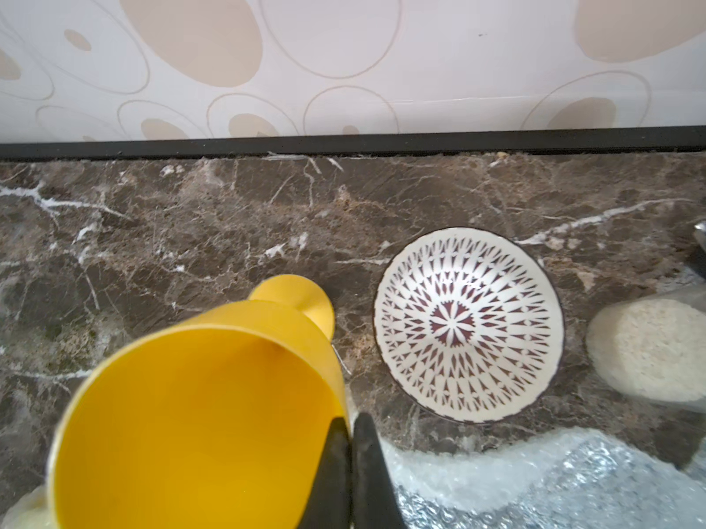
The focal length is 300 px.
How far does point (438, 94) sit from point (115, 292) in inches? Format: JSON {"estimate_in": 14.2}
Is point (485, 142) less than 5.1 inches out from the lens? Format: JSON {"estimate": false}
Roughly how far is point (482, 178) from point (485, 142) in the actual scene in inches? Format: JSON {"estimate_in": 1.8}
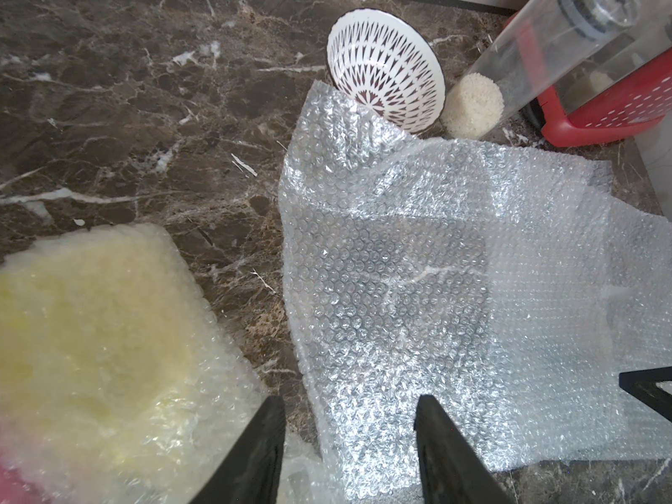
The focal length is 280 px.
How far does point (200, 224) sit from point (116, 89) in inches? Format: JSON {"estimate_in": 4.6}
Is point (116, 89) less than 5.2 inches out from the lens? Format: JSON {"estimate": false}
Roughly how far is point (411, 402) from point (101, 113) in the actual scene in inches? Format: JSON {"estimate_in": 13.1}
